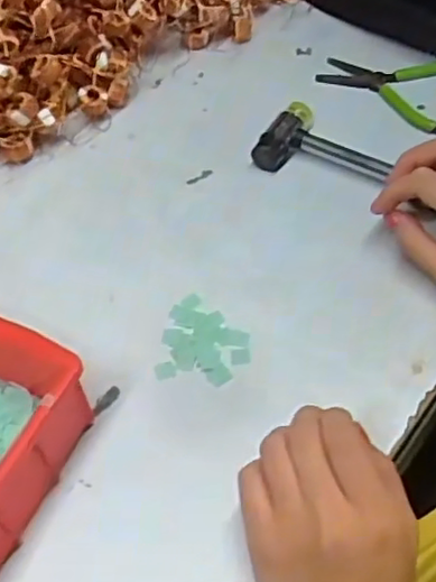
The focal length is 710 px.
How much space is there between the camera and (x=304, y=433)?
344 mm

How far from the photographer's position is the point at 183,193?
518mm

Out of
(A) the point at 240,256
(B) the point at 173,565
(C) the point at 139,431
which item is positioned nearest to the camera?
(B) the point at 173,565

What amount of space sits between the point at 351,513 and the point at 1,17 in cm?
40.6

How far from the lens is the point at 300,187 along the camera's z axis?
509mm

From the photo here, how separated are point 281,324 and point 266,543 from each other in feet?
0.483

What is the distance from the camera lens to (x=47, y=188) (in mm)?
523

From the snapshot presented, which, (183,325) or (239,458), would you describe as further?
(183,325)

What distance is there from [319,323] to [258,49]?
283 millimetres

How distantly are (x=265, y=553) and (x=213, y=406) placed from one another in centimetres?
10.1

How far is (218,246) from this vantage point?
0.486 m

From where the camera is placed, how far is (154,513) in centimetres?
38.6

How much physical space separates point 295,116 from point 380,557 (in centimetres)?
32.3

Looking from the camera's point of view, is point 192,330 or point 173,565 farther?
point 192,330

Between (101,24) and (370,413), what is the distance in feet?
1.205

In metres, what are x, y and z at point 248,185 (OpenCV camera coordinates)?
(0.022, -0.078, 0.518)

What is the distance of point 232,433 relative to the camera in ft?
1.334

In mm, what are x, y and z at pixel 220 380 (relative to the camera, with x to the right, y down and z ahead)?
(1, 52, 424)

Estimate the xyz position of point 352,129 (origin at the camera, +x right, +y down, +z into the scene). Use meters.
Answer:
(0.110, -0.131, 0.568)

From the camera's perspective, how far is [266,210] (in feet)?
1.644

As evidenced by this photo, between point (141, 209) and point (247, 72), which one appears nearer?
point (141, 209)

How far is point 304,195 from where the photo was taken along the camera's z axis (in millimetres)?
504

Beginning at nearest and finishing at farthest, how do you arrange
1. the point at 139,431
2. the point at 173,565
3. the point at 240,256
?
the point at 173,565, the point at 139,431, the point at 240,256
